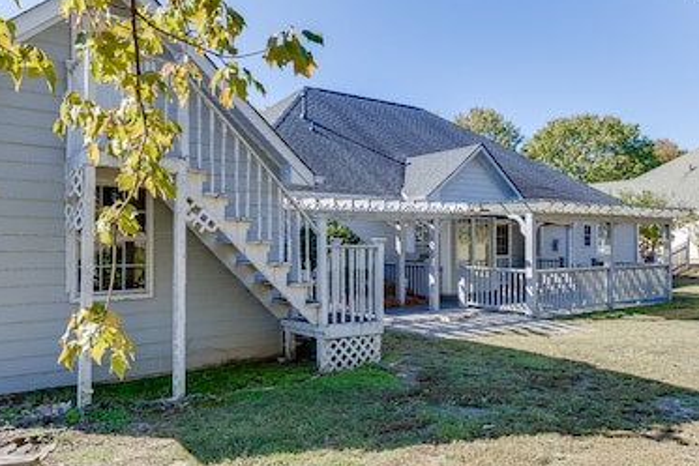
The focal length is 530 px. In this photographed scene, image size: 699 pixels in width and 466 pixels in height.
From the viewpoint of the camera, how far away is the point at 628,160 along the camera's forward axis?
4589cm

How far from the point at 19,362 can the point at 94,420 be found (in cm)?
164

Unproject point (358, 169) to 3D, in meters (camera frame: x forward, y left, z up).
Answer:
(16.65, -0.21, 1.98)

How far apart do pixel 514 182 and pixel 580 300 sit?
216 inches

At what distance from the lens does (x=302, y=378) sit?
6968 millimetres

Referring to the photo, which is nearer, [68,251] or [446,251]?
[68,251]

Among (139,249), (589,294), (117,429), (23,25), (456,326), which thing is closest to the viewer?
(117,429)

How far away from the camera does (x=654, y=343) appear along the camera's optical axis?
33.6 ft

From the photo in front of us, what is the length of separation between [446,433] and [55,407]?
4.19m

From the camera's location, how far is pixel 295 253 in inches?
282

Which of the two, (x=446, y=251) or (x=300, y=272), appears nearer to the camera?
(x=300, y=272)

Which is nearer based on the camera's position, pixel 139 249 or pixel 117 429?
pixel 117 429

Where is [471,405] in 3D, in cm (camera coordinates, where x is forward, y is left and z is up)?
(614, -134, -196)

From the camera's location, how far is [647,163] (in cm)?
4727

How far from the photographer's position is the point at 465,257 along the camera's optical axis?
17369mm

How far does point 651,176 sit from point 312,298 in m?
40.5

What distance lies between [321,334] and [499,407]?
95.2 inches

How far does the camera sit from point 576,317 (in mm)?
13823

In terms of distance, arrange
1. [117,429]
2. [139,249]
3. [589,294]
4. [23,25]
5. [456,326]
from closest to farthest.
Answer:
[117,429] < [23,25] < [139,249] < [456,326] < [589,294]

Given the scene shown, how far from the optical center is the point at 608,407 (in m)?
6.25

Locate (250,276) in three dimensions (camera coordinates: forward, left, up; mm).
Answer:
(7093, 1386, -597)

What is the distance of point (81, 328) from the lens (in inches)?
81.4

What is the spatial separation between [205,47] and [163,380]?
5438 mm
